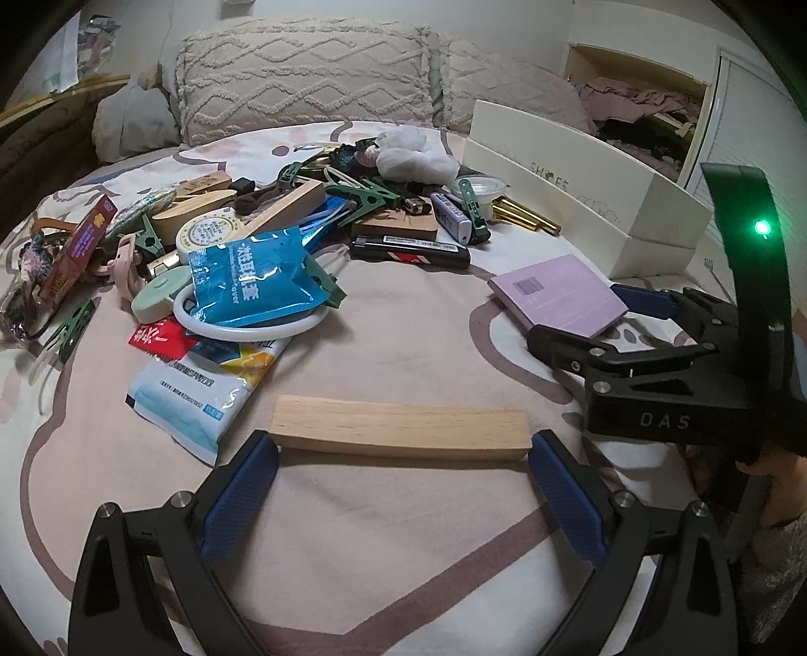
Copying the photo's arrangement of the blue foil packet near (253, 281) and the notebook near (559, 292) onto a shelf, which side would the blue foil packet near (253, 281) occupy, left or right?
Left.
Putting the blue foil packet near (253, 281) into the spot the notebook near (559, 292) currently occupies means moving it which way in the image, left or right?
Right.
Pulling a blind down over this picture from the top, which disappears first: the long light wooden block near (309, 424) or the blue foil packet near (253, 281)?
The blue foil packet.
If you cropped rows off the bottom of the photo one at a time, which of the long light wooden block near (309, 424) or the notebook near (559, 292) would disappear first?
The long light wooden block.
